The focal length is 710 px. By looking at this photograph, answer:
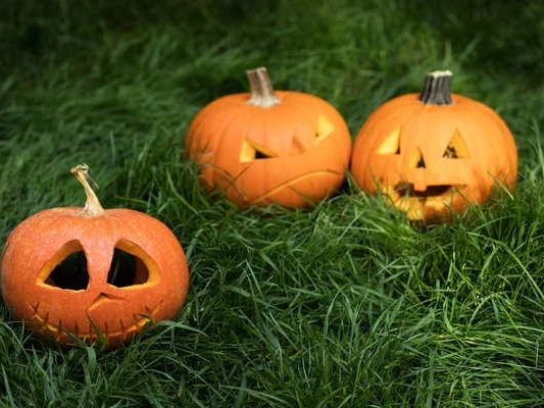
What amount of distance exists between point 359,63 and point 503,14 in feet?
4.57

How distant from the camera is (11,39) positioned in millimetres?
4922

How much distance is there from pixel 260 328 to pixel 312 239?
567mm

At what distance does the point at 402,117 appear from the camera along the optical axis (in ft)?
10.3

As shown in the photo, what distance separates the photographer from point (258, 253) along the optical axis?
2739mm

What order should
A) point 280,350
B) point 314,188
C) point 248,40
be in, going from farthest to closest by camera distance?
point 248,40 → point 314,188 → point 280,350

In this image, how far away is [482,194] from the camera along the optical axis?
303 centimetres

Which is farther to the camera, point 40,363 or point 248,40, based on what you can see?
point 248,40

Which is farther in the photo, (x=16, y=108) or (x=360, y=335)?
(x=16, y=108)

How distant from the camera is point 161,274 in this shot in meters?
2.41

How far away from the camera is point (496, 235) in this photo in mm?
2696

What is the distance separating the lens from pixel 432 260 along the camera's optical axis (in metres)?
2.68

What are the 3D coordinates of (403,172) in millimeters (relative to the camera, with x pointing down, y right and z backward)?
(-134, 565, -3050)

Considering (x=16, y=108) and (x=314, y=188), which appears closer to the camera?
(x=314, y=188)

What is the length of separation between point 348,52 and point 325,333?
115 inches

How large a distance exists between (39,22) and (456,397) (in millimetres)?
4014

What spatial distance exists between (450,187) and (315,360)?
4.31ft

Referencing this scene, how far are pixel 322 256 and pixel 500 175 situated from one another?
3.03 ft

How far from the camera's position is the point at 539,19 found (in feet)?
16.7

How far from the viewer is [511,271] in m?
2.56

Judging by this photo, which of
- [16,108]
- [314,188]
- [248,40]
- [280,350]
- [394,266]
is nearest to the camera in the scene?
[280,350]

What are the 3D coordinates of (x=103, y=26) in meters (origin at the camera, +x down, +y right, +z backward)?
(-1.24, -1.18, -4.99)

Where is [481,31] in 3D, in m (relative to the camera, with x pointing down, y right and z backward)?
(-1.23, 1.48, -5.03)
